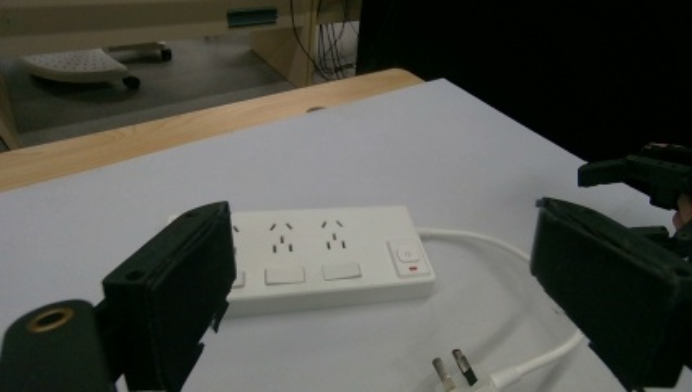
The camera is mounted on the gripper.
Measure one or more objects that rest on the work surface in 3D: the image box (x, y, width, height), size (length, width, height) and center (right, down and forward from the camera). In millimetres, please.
white power strip: [227, 206, 209, 111], [156, 85, 27], [-14, 52, 300] mm

